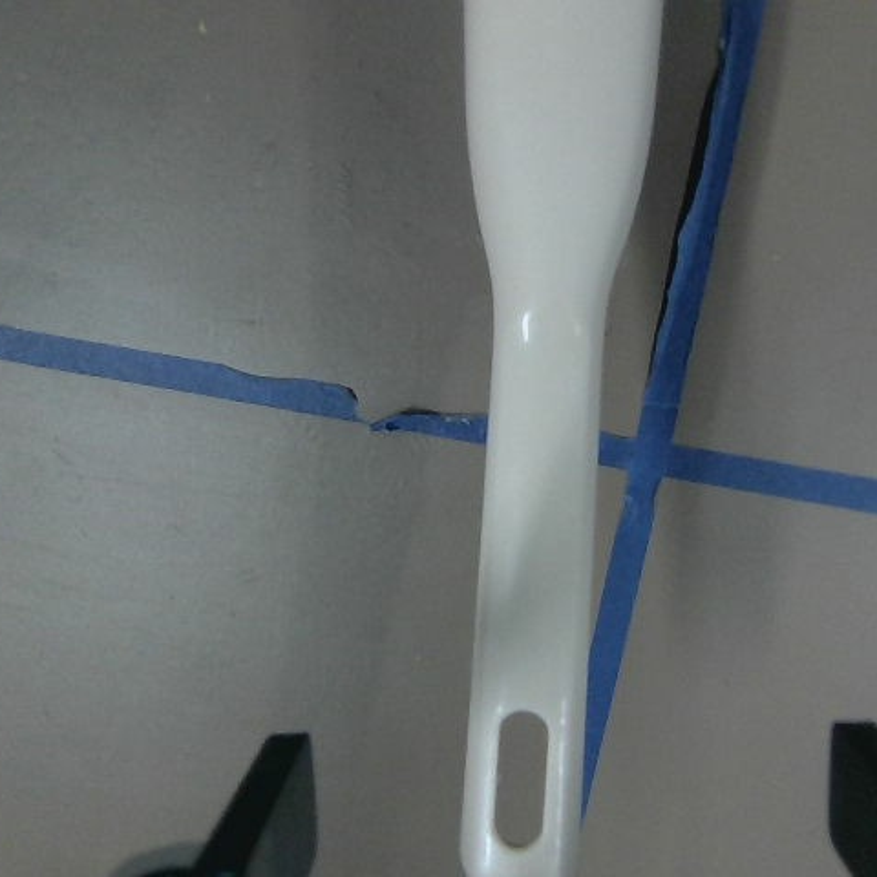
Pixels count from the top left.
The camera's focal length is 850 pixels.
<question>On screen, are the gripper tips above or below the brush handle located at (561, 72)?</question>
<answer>Below.</answer>
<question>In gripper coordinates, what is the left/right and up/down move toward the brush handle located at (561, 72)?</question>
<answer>0.001 m to the left, 0.128 m up.</answer>
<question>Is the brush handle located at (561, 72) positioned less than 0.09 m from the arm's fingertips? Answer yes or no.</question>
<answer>No.</answer>
